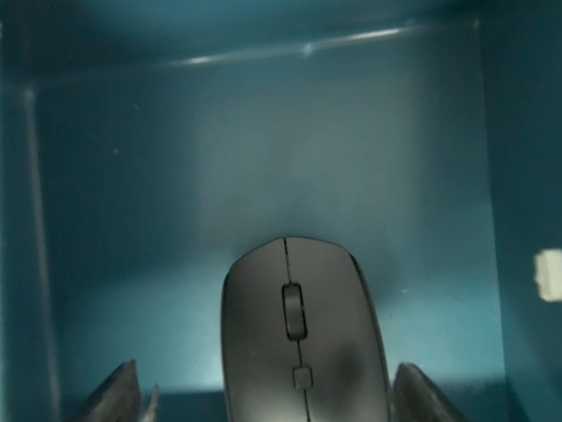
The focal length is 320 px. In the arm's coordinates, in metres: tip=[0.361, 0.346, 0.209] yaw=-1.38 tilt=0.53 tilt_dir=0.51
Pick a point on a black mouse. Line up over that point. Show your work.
Black mouse: at (305, 363)
Going straight down, the gripper lands at: (286, 357)
Offset right in the picture ≈ 0.006 m
Offset up in the picture ≈ -0.002 m
Picture right, in the arm's axes = (cos(yaw), sin(yaw)) = (cos(-1.38), sin(-1.38)) = (0.190, -0.982)
Picture up, in the arm's axes = (-sin(yaw), cos(yaw)) = (0.982, 0.190)
Move = offset right × picture right + offset up × picture up = 0.006 × (0.190, -0.982) + (-0.002) × (0.982, 0.190) = (-0.001, -0.006) m
Target = tip + move = (0.361, 0.346) + (-0.001, -0.006) = (0.360, 0.340) m
Distance to move = √((-0.001)² + (-0.006)²) = 0.006 m
Already lined up (within 0.02 m)? 0.006 < 0.02, so yes
